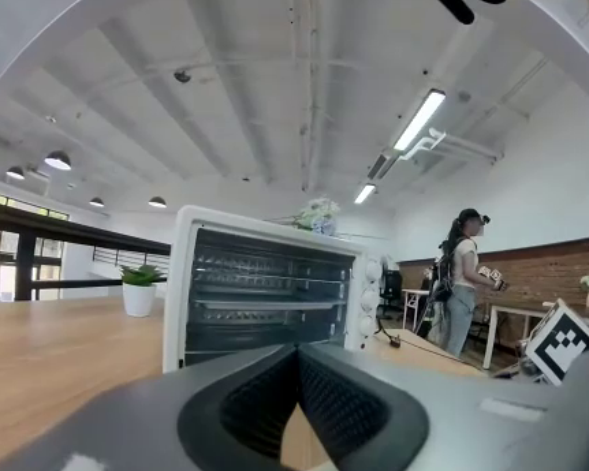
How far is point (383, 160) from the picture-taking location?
322.1cm

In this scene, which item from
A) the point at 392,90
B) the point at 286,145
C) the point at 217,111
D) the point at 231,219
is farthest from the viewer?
the point at 286,145

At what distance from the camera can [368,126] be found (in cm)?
335.2

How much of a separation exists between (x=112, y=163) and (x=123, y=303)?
6971 millimetres

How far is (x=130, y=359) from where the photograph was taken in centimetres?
28.1

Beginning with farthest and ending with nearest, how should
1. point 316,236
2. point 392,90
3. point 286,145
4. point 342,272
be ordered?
point 286,145 > point 392,90 > point 342,272 > point 316,236

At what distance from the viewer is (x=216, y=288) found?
473 millimetres

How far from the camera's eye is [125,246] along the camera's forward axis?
89.1cm

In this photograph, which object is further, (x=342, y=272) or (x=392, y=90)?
(x=392, y=90)

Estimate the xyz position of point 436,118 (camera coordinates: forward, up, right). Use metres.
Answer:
(2.533, 1.805, 2.149)

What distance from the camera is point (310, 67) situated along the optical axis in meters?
2.188

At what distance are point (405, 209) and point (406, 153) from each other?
10.369 ft

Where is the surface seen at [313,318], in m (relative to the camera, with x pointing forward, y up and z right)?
(0.487, -0.208, 0.047)

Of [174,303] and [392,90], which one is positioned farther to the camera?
[392,90]

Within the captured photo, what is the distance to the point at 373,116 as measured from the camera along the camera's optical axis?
3.081 meters

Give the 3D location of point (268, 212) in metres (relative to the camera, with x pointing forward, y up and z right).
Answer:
(6.253, 0.717, -0.797)

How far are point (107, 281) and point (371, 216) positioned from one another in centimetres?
640.5

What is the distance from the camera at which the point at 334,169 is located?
517.2 centimetres

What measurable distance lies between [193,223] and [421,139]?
3222 mm

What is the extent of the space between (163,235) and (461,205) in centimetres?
806.0

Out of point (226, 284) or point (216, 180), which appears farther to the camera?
point (216, 180)

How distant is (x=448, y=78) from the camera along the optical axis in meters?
1.795

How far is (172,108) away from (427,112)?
4370 mm
